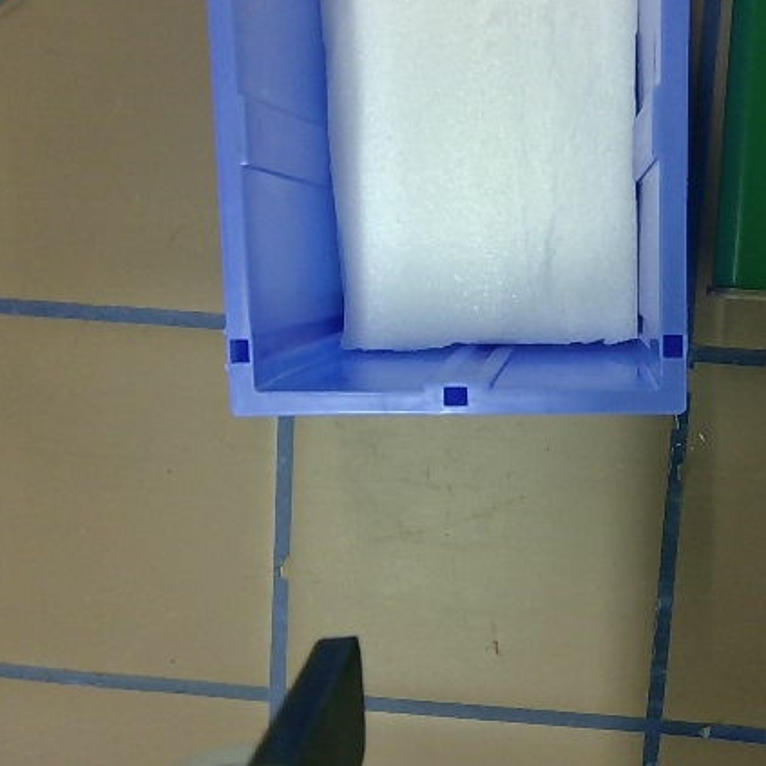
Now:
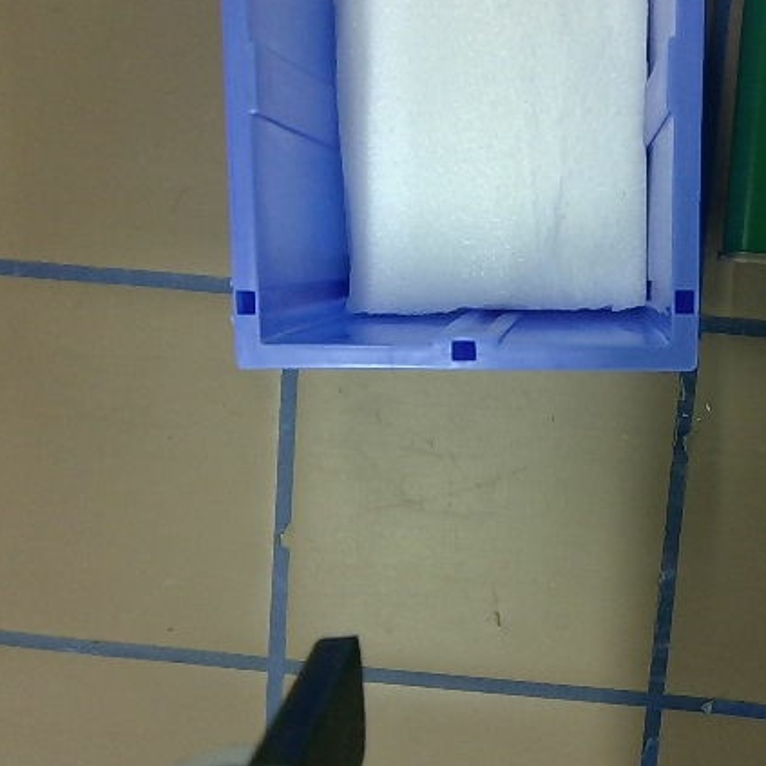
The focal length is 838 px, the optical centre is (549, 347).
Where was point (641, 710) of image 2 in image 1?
[640, 736]
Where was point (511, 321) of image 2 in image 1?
[503, 359]
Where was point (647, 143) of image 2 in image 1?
[636, 180]
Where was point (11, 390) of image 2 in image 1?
[12, 427]
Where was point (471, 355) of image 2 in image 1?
[463, 401]
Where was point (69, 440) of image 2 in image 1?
[70, 476]
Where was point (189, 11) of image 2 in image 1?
[181, 52]
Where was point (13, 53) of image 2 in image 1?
[8, 95]
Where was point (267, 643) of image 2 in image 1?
[268, 674]
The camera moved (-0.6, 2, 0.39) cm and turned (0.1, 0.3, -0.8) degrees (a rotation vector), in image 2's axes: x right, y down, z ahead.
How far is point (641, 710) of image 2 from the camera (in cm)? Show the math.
Match in image 1: (640, 736)
Lens distortion: small
Corrected for the turn = (640, 736) rotated by (-0.1, -0.3, 0.8) degrees = (630, 739)
Parallax in y = 739 - 710 = 29 px
Pixels from centre = 739 - 347 = 392 px
Depth = (focal length * move down - pixels from centre * move ahead) / parallax = (838 * 2 - 392 * 0.39) / 29 = (1676 - 152.88) / 29 = 1523.12 / 29 = 52.5 cm
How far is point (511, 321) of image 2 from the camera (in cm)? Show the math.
Match in image 1: (503, 359)
Lens distortion: small
Corrected for the turn = (503, 359) rotated by (-0.1, -0.3, 0.8) degrees = (498, 360)
Parallax in y = 360 - 321 = 39 px
Pixels from centre = 360 - 347 = 13 px
Depth = (focal length * move down - pixels from centre * move ahead) / parallax = (838 * 2 - 13 * 0.39) / 39 = (1676 - 5.07) / 39 = 1670.93 / 39 = 42.8 cm
